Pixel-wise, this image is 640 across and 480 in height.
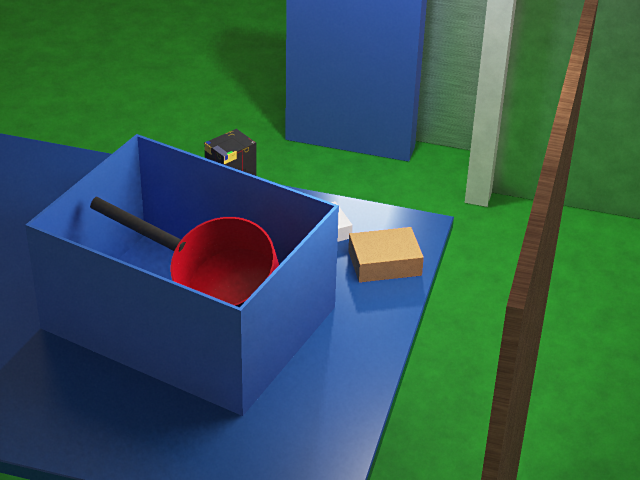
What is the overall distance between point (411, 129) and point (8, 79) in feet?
4.449

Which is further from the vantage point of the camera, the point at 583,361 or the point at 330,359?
the point at 583,361

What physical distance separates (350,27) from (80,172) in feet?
4.514

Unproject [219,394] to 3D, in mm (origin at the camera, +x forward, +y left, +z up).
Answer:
(2059, 157, -242)

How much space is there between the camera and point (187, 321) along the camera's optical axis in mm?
1999

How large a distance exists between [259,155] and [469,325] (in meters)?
0.941

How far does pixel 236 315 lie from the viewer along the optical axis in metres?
1.933

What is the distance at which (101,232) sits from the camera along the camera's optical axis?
7.451ft

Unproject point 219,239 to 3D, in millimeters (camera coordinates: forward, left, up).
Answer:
(2181, 167, 1)

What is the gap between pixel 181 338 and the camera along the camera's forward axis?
2.030 meters

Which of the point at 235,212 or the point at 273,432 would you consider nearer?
the point at 273,432

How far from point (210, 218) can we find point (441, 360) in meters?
1.155

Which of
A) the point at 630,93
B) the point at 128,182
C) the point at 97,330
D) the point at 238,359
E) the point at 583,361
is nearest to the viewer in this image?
the point at 238,359

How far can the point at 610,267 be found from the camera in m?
3.584

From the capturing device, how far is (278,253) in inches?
88.82

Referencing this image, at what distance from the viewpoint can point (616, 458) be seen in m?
3.037

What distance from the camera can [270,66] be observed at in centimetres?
437.4
